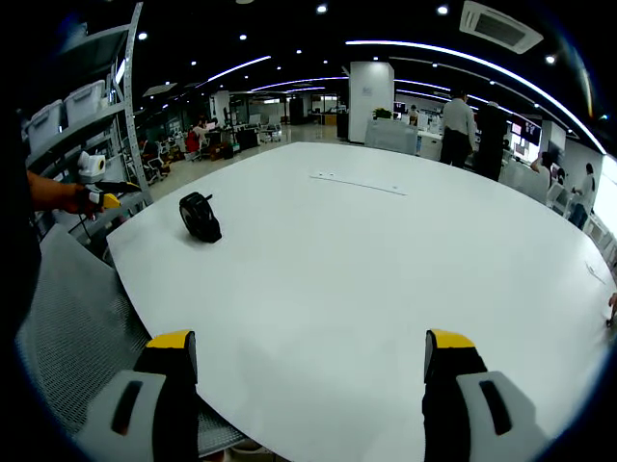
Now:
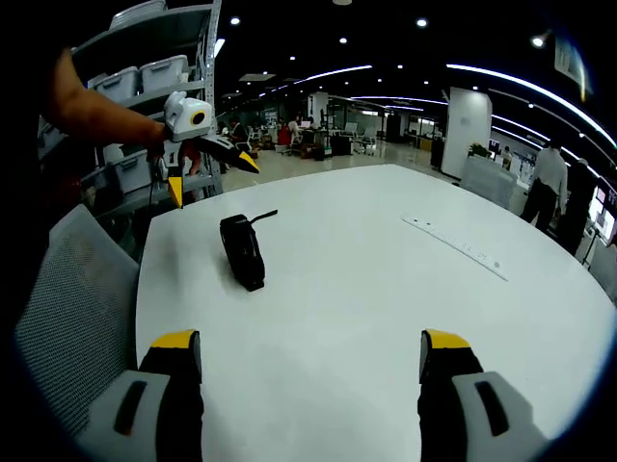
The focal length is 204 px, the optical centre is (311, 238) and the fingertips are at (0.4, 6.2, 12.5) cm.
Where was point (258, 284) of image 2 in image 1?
[217, 236]
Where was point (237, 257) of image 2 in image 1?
[198, 222]
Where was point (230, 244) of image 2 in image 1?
[193, 213]
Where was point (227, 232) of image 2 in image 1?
[187, 206]
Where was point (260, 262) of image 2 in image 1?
[215, 221]
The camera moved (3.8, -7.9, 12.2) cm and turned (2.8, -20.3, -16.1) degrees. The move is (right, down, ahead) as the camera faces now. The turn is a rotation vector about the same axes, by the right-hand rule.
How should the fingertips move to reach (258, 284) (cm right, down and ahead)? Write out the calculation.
Same point in image 1: (217, 236)
Lens distortion: too large to triangulate
Depth by eye ~ 27.5 cm
Right of the camera ~ -7.4 cm
Down from the camera ~ 6.5 cm
From the fingertips = (right, down, depth) - fingertips = (-7.4, 6.5, 27.5) - (0.4, 6.2, 12.5) = (-7.8, 0.3, 15.0) cm
Is that point where the fingertips would close? no
